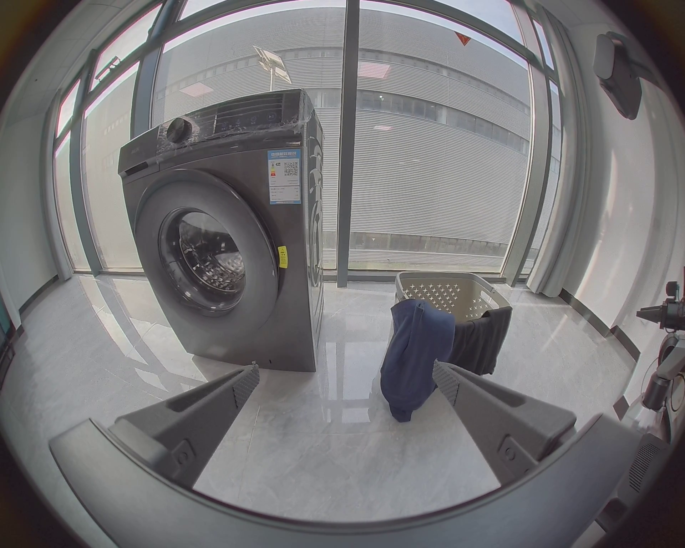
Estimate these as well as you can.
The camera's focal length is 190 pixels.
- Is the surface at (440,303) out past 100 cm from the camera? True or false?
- false
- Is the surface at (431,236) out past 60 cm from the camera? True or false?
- true
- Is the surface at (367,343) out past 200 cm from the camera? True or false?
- false
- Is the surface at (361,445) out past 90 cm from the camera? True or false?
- false
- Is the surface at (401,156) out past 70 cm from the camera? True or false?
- true
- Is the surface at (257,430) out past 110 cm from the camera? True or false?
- false
